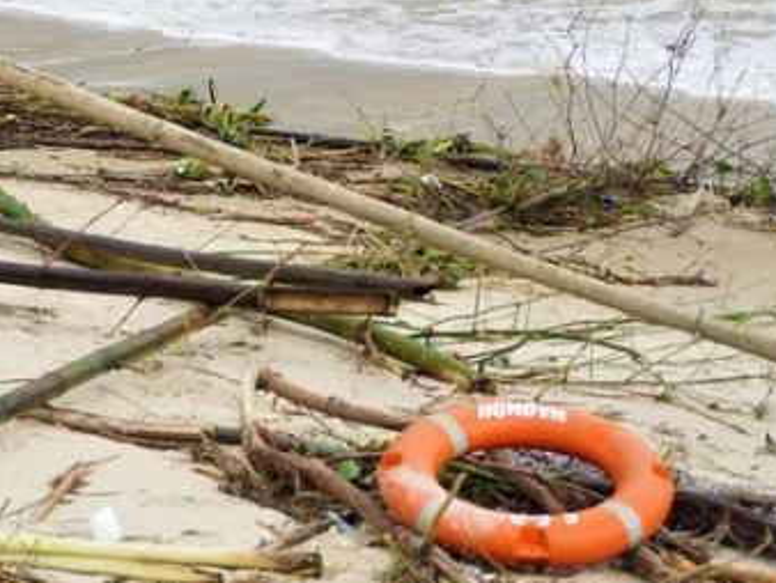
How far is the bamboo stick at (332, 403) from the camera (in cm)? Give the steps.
Endpoints: (255, 377), (408, 426)
Actual size ≈ 36.2 cm
Size in the image = √((408 − 255)² + (426 − 377)²) = 161 px
Focal length ≈ 3880 px
Distance from the camera = focal length × actual size ÷ size in the image = 3880 × 36.2 ÷ 161 = 872.4 cm
